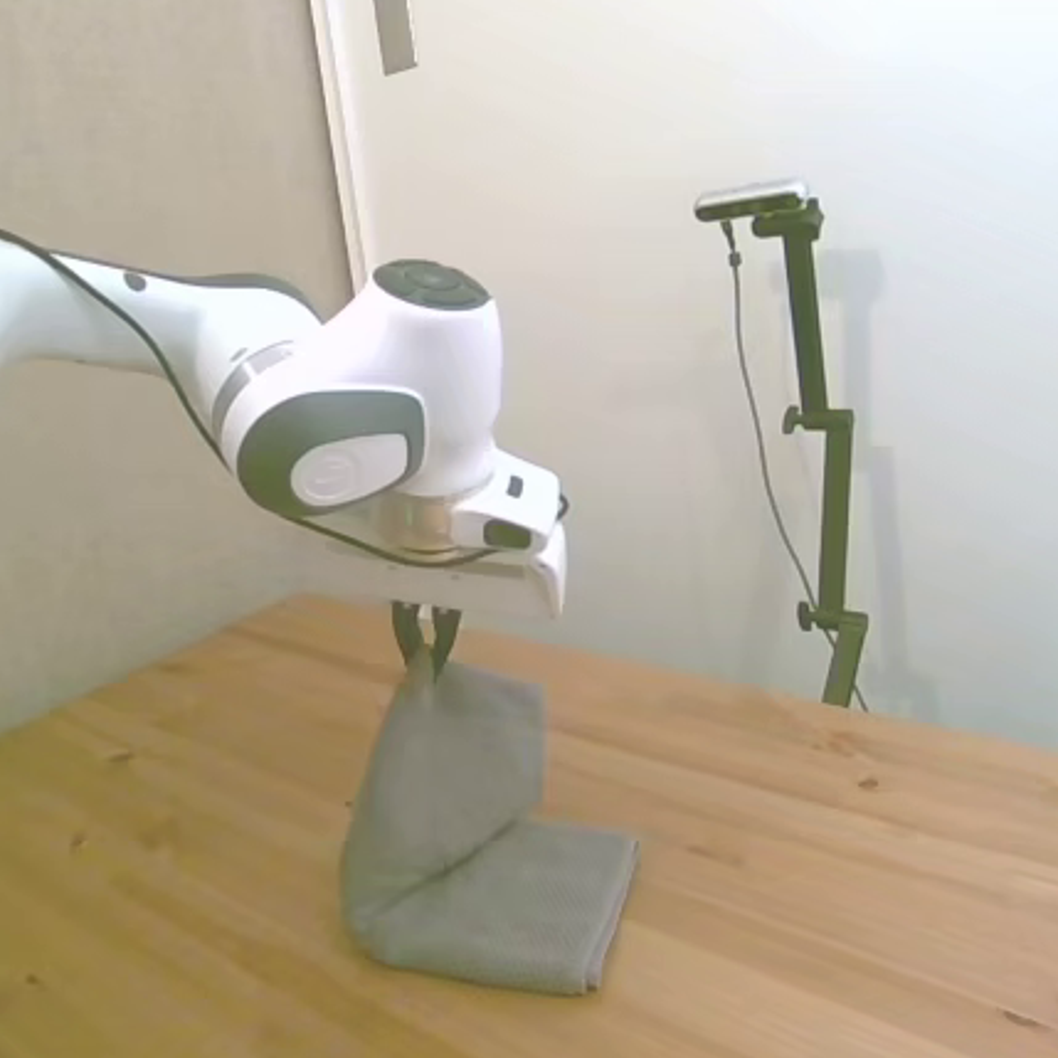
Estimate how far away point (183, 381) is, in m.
0.61
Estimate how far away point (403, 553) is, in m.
0.69
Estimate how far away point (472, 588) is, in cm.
68.9
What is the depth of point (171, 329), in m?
0.59
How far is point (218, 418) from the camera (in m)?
0.56
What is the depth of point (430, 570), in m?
0.69
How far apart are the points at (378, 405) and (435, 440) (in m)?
0.06
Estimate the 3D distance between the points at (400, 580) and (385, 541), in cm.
3.5
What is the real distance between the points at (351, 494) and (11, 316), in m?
0.20
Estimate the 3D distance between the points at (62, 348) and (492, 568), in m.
0.31
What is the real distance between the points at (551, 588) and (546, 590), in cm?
0.7
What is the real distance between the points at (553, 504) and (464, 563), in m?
0.08
